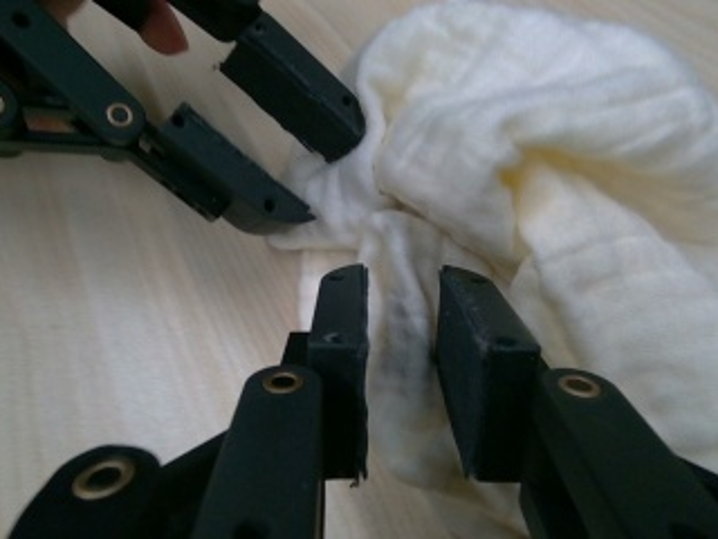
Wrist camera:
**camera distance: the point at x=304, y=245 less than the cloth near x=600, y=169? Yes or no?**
No

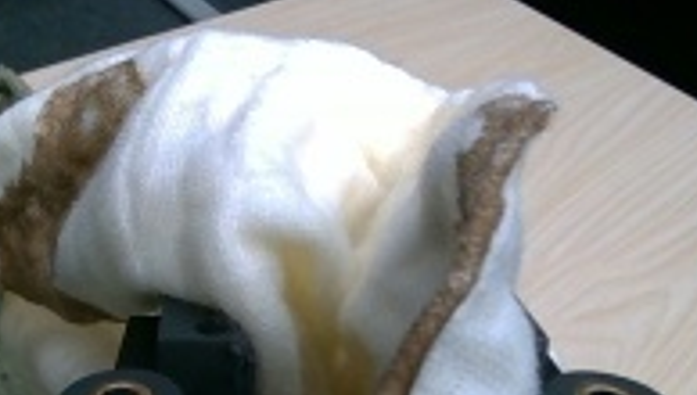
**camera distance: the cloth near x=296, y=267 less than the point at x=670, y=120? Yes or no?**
Yes

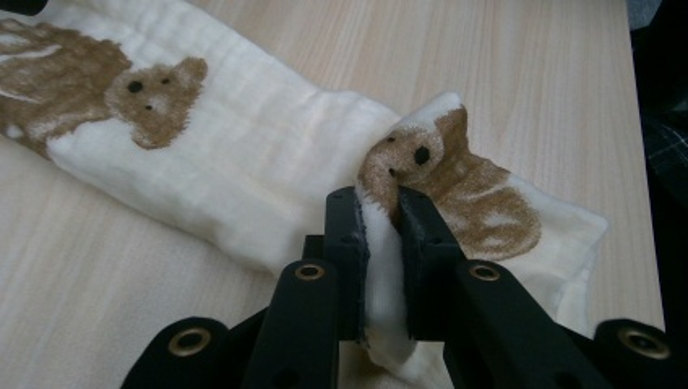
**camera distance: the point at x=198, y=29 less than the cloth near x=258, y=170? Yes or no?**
No

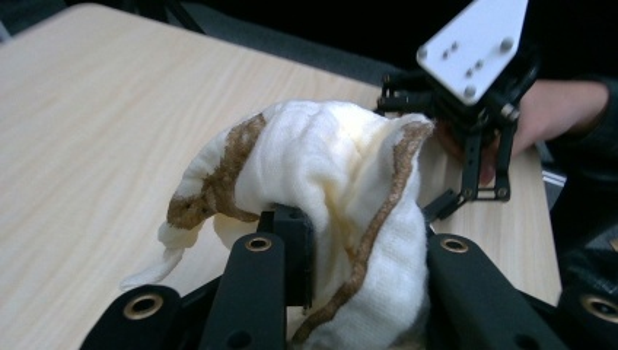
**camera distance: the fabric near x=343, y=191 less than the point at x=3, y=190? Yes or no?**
Yes

